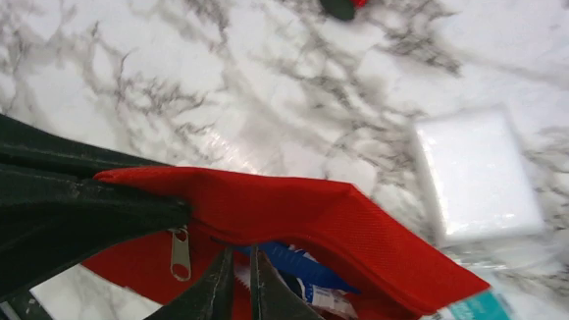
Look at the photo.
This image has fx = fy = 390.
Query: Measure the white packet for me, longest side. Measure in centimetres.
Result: 11.9
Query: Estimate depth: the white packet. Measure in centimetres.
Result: 26.8
